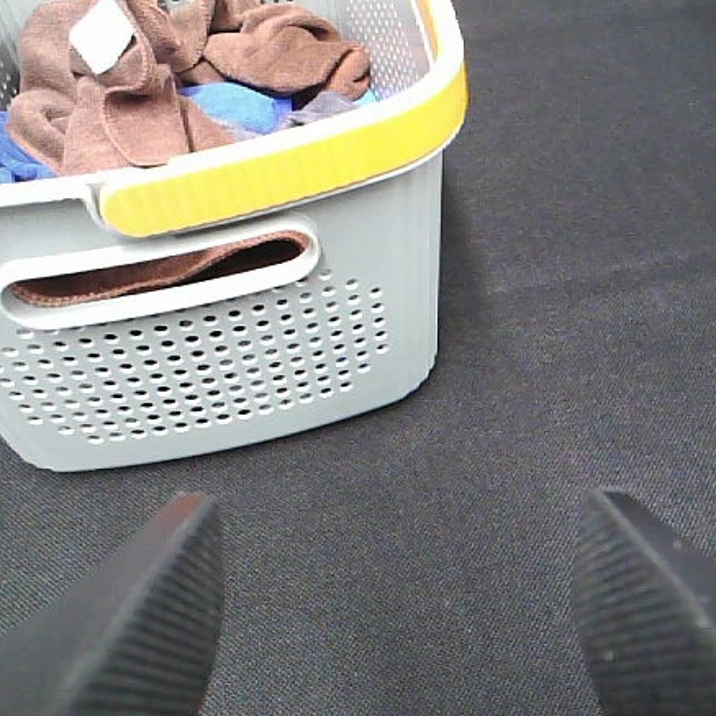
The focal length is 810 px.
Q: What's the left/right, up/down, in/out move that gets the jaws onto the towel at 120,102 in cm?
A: Left 13.9 centimeters; up 3.6 centimeters; forward 34.5 centimeters.
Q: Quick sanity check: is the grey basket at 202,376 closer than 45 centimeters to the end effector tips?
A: Yep.
